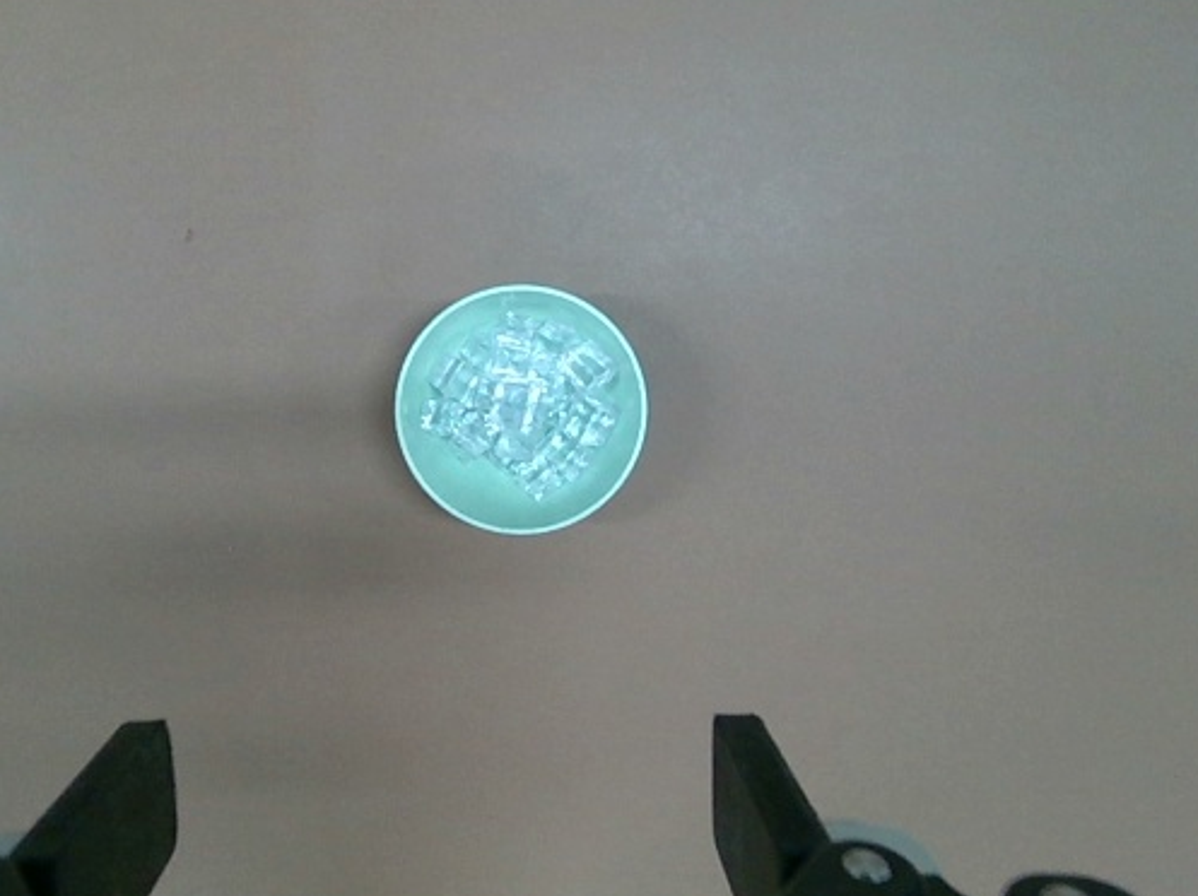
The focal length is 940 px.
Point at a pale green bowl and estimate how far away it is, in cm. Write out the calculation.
Pixel: (476, 490)
Opposite edges: (396, 409), (647, 409)
Span in the image = 647 - 396 = 251 px
True span ≈ 13.5 cm
Depth = focal length × true span / span in the image = 940 × 13.5 / 251 = 50.6 cm
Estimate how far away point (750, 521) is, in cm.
55.4
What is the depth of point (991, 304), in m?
0.536
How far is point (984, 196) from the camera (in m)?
0.529
